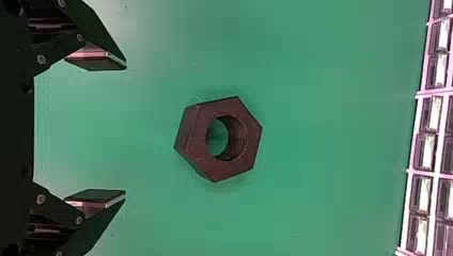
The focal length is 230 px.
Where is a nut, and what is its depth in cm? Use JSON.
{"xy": [240, 107], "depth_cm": 26.0}
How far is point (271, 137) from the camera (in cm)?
33.8
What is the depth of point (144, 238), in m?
0.27
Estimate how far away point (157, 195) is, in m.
0.27
